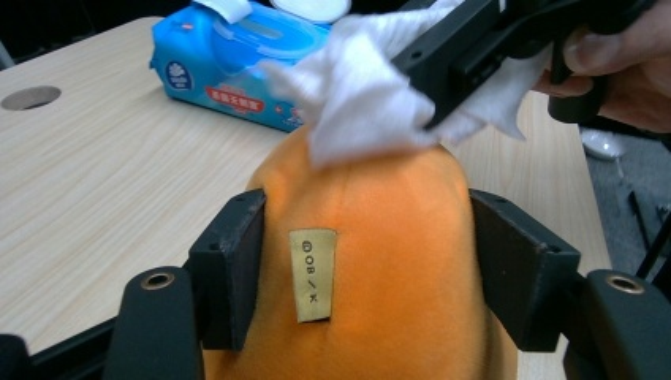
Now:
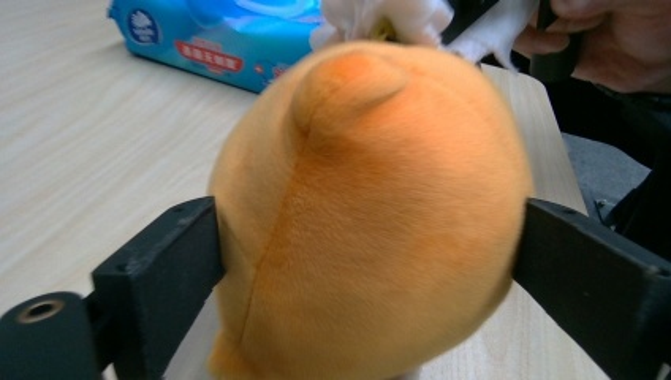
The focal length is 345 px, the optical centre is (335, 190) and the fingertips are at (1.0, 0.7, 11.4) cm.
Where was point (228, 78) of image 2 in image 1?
[252, 117]
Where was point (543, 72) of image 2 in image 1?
[563, 116]
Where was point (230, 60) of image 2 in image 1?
[253, 103]
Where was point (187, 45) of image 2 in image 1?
[215, 90]
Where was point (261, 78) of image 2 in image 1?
[281, 117]
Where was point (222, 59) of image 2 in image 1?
[246, 101]
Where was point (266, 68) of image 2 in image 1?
[285, 109]
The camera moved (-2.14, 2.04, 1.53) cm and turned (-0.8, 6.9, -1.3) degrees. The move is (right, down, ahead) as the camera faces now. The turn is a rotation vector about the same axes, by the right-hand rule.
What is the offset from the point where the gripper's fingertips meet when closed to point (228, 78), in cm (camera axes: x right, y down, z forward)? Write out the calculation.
Match in image 1: (252, 117)
Lens distortion: small
With the camera's turn undone = (252, 117) rotated by (0.8, -6.9, 1.3) degrees = (208, 107)
Parallax in y = 107 - 78 = 29 px
Pixels from centre = 107 - 190 = -83 px
Depth = (focal length * move down - pixels from centre * move ahead) / parallax = (345 * 2.04 - (-83) * 1.53) / 29 = (703.8 - (-126.99)) / 29 = 830.79 / 29 = 28.6 cm
Right of the camera = (x - centre x) * depth / focal length = (228 - 335) * 28.6 / 345 = -8.9 cm
Down from the camera = (y - centre y) * depth / focal length = (78 - 190) * 28.6 / 345 = -9.3 cm
From the fingertips = (right, down, depth) - fingertips = (-8.9, -9.3, 28.6) - (1.0, 0.7, 11.4) = (-9.9, -10.0, 17.2) cm
Between the fingers? no
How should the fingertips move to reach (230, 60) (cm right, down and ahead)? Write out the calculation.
Match in image 1: (253, 103)
Lens distortion: small
With the camera's turn undone = (253, 103) rotated by (0.8, -6.9, 1.3) degrees = (209, 92)
Parallax in y = 92 - 60 = 32 px
Pixels from centre = 92 - 190 = -98 px
Depth = (focal length * move down - pixels from centre * move ahead) / parallax = (345 * 2.04 - (-98) * 1.53) / 32 = (703.8 - (-149.94)) / 32 = 853.74 / 32 = 26.7 cm
Right of the camera = (x - centre x) * depth / focal length = (230 - 335) * 26.7 / 345 = -8.1 cm
Down from the camera = (y - centre y) * depth / focal length = (60 - 190) * 26.7 / 345 = -10.1 cm
From the fingertips = (right, down, depth) - fingertips = (-8.1, -10.1, 26.7) - (1.0, 0.7, 11.4) = (-9.1, -10.8, 15.3) cm
Between the fingers? no
